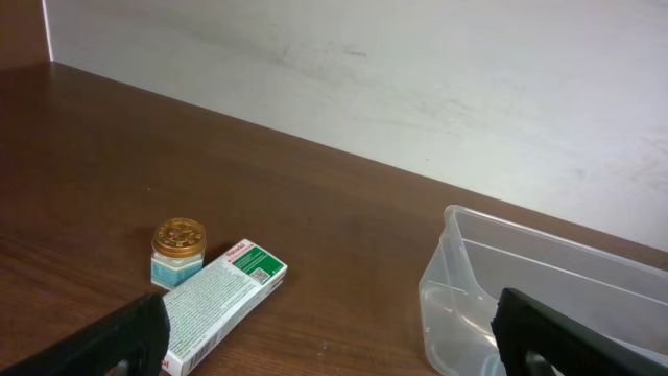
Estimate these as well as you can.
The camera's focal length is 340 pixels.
If the gold lid is the target, is a rightward correction in the camera view the wrong move? yes
Is the gold lid in the direction the gripper goes when it moves right in the camera image? no
